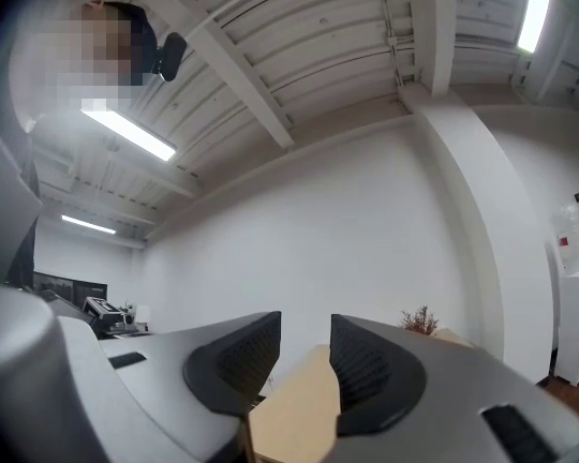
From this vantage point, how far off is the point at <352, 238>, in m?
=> Close to 1.252 m.
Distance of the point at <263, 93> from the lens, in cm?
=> It's roughly 114.6 cm from the lens.
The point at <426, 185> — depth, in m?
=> Approximately 1.037 m.
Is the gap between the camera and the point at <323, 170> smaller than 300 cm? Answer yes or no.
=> Yes
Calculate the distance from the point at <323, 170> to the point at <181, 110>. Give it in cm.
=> Somewhere around 161.0 cm.
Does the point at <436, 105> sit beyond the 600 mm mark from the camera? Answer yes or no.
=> Yes
